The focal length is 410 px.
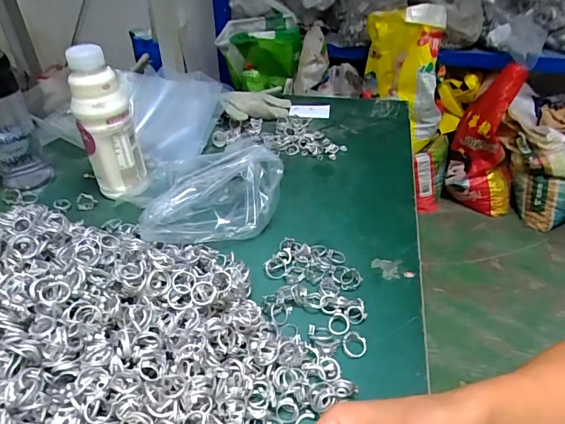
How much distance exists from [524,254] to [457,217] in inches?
11.21

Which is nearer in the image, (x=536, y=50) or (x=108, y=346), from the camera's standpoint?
(x=108, y=346)

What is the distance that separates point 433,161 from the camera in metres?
1.69

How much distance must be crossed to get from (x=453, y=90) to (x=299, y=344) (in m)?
1.64

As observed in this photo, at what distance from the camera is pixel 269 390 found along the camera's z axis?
337 mm

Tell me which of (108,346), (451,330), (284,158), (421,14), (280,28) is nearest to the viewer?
(108,346)

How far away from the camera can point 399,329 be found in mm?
395

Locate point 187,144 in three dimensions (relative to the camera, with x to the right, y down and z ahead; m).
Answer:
(-0.155, -0.110, 0.673)

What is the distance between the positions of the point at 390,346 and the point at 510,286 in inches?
50.22

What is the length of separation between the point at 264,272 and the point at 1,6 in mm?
725

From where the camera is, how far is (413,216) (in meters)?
0.53

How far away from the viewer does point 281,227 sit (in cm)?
51.9

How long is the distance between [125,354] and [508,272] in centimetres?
152.9

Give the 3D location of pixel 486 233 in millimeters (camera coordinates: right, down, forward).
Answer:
(829, 89, 1681)

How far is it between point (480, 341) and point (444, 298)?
180 millimetres

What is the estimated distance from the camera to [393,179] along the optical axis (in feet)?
1.95

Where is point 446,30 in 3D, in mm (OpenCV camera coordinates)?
(604, -671, 1527)

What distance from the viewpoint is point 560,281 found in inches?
56.82

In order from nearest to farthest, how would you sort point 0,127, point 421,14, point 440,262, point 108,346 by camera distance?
1. point 108,346
2. point 0,127
3. point 421,14
4. point 440,262

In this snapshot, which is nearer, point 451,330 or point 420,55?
point 451,330

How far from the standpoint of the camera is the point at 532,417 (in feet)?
0.91

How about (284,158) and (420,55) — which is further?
(420,55)

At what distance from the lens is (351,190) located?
583 mm
